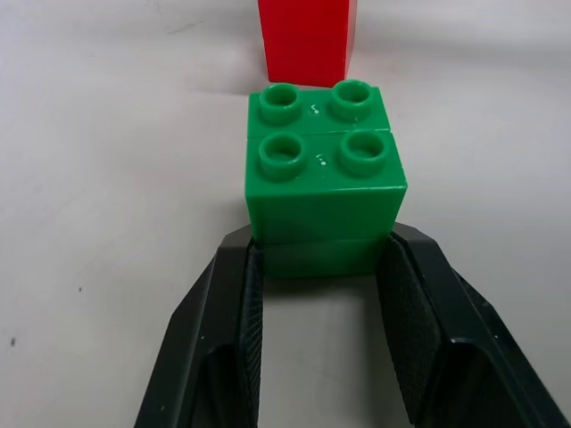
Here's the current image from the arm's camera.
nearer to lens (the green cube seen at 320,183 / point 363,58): the green cube seen at 320,183
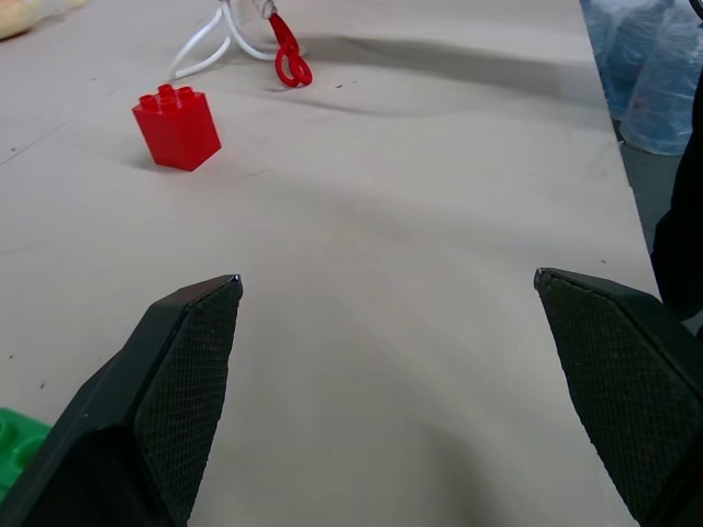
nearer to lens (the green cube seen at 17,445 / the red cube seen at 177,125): the green cube
